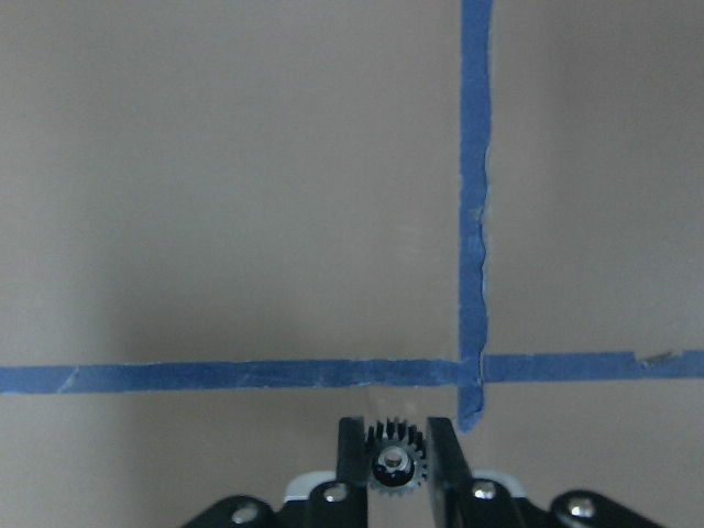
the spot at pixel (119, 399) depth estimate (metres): 0.18
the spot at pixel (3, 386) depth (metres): 0.18
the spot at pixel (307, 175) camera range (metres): 0.17
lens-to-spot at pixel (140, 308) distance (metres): 0.18
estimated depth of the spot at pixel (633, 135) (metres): 0.17
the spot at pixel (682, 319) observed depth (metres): 0.18
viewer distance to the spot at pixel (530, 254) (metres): 0.17
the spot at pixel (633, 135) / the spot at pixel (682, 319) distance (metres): 0.07
